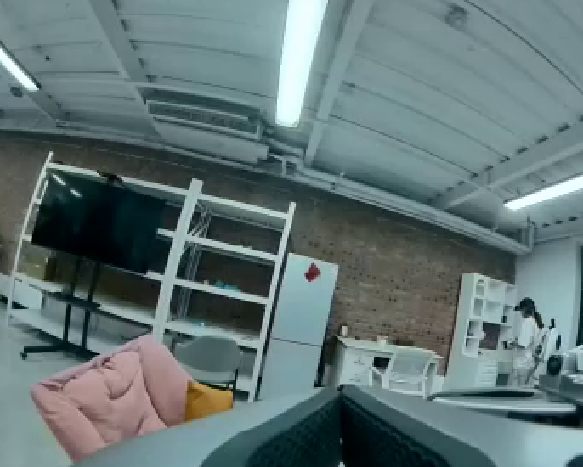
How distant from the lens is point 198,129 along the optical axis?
103.98 inches

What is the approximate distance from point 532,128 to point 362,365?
2.775 metres

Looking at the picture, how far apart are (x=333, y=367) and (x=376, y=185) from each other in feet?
8.233

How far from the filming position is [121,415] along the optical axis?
0.505 m

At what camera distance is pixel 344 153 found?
2.985 meters

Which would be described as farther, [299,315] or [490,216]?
[490,216]

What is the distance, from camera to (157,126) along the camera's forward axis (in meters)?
2.687

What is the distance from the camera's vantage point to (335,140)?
2784mm

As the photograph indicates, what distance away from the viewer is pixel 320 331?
2.296 meters

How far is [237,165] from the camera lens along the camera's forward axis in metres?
3.096

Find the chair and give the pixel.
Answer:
(111, 393)

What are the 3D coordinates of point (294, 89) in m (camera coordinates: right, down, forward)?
(0.001, -1.017, 1.719)

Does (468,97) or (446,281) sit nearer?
(468,97)

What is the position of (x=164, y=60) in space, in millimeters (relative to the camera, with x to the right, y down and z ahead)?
(-1212, -1609, 2110)

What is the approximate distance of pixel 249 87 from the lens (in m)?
2.298

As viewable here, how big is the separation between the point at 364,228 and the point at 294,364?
74.05 inches

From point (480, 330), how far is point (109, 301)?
14.956 feet

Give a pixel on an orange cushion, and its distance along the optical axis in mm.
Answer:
[209, 396], 735 mm

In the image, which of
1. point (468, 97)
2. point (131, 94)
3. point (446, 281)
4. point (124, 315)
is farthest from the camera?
point (446, 281)
